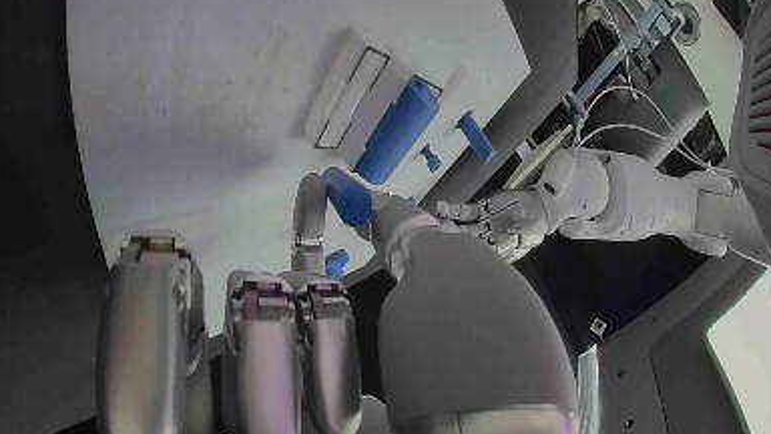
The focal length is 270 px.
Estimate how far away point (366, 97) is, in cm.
13.8
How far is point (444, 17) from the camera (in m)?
0.136
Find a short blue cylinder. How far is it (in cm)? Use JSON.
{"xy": [414, 109], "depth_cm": 14.3}
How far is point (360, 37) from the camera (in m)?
0.120
